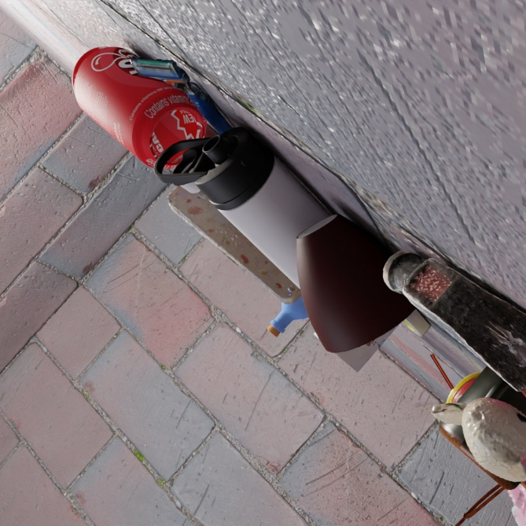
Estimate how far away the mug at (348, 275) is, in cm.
57.4
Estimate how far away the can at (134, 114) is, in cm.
67.0
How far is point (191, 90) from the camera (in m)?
0.577
